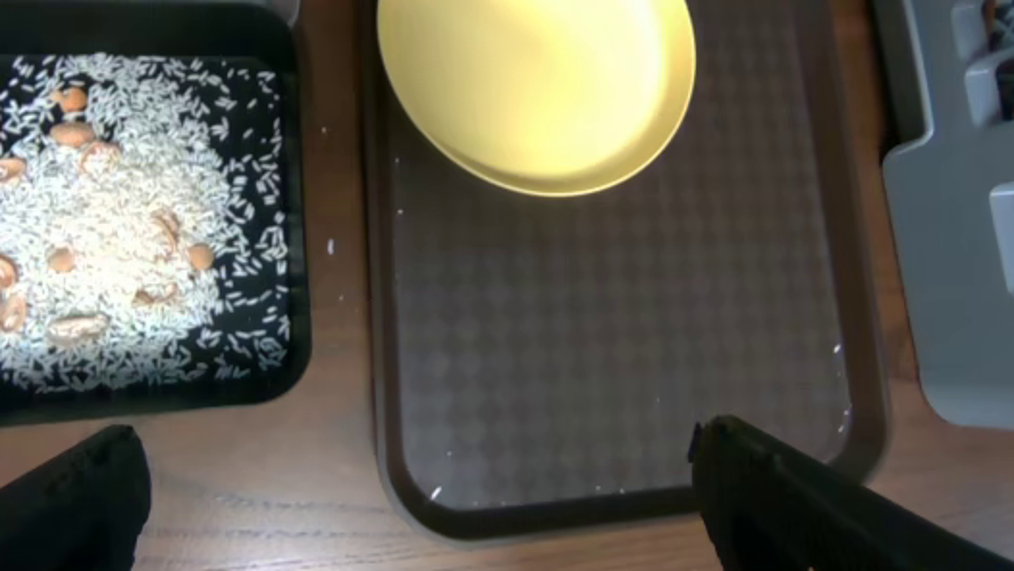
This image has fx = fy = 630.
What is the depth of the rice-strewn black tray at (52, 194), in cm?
28.7
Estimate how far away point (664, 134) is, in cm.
35.2
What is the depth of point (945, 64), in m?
0.364
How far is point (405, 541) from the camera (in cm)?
30.9
